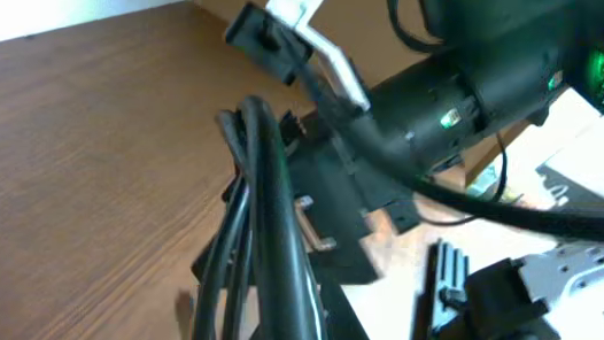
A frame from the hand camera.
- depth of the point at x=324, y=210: 0.154 m
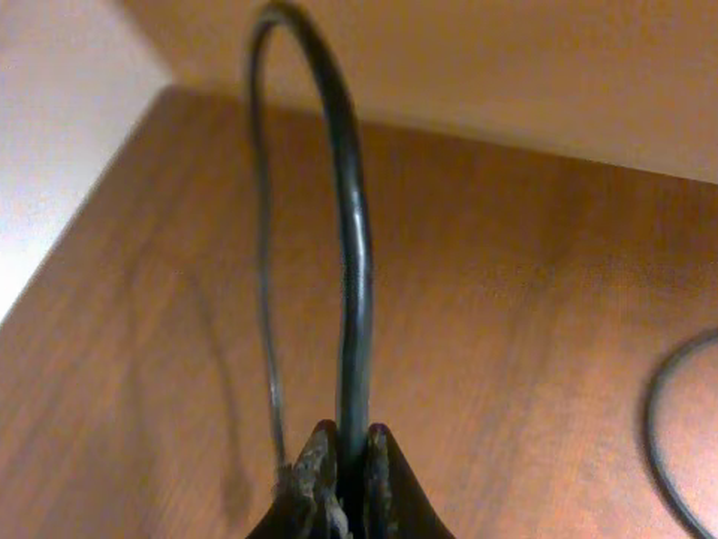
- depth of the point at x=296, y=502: 0.063 m
